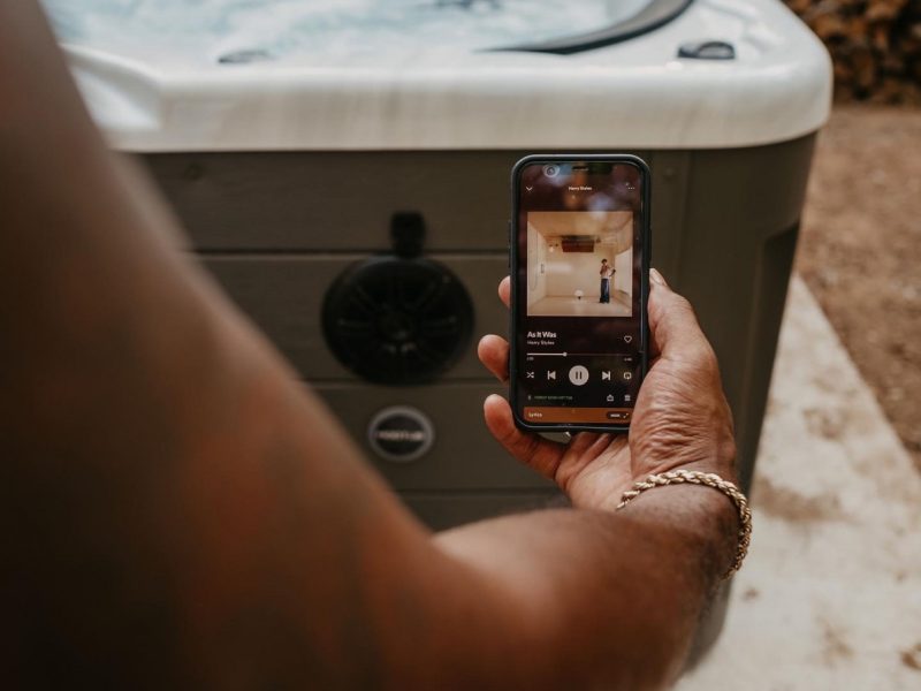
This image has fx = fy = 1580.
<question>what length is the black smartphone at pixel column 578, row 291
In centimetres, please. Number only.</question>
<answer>16.4</answer>
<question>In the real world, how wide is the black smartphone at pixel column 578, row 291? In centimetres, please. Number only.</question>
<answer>8.1</answer>
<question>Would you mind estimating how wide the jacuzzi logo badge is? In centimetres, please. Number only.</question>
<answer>7.0</answer>
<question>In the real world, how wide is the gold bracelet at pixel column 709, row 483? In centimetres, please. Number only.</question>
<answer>6.6</answer>
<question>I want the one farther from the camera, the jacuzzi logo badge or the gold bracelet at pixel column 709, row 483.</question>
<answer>jacuzzi logo badge</answer>
